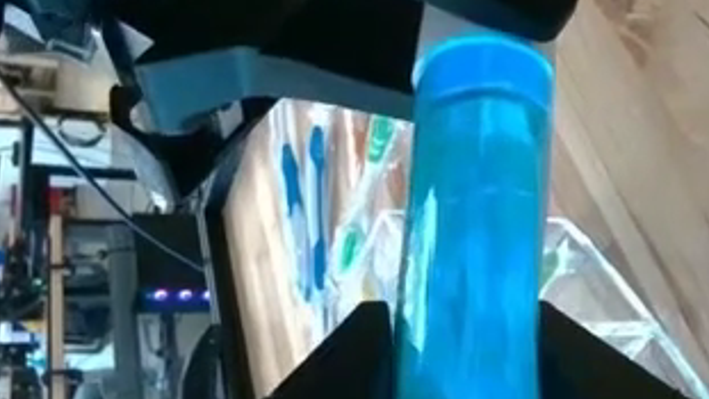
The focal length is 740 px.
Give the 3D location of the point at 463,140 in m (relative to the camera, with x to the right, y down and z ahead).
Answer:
(0.015, -0.008, 0.101)

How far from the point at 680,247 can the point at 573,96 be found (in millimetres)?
76

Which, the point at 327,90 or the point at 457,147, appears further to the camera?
the point at 327,90

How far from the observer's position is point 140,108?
18.3 cm

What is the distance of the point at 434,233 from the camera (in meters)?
0.10

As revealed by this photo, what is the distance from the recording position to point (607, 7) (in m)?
0.26

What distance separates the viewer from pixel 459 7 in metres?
0.11

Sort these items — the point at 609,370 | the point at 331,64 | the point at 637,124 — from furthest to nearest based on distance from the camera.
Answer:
the point at 637,124 → the point at 331,64 → the point at 609,370

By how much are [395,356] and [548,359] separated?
0.058 feet

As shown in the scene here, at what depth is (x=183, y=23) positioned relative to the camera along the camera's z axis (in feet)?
0.52

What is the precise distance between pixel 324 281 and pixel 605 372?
417 millimetres

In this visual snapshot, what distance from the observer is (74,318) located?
347.3cm

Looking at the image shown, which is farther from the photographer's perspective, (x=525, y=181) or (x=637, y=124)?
(x=637, y=124)

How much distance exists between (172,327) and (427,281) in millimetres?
3586

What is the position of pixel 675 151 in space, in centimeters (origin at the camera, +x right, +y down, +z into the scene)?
(10.4, -1.5, 23.2)

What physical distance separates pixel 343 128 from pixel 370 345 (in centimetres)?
39.1

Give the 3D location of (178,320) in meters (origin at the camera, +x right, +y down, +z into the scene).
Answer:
(-0.827, 0.575, 3.549)

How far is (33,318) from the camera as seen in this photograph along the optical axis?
3642 millimetres

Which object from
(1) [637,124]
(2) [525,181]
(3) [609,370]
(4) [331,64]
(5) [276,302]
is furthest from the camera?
(5) [276,302]

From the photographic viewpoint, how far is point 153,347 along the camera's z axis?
11.391 feet

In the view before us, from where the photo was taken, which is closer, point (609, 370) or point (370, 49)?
point (609, 370)

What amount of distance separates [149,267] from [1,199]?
1.08 metres

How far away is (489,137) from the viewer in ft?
0.33
